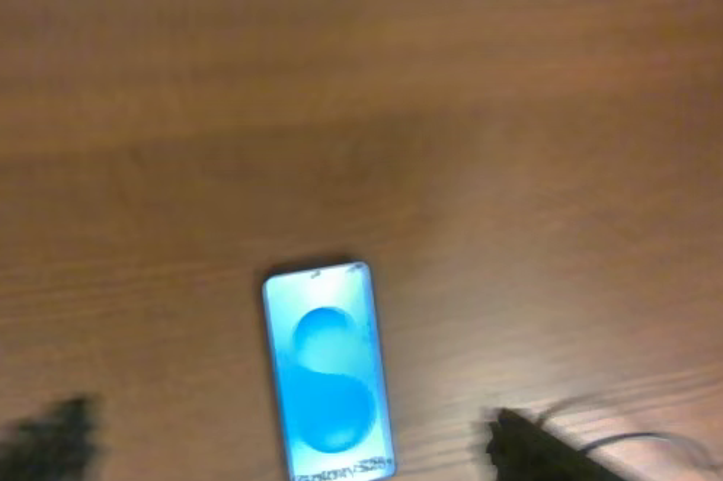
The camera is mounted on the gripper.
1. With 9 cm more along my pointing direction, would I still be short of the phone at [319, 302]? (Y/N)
Y
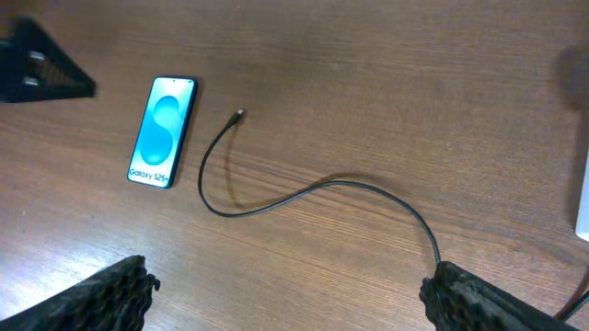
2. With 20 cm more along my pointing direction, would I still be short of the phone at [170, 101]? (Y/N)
Y
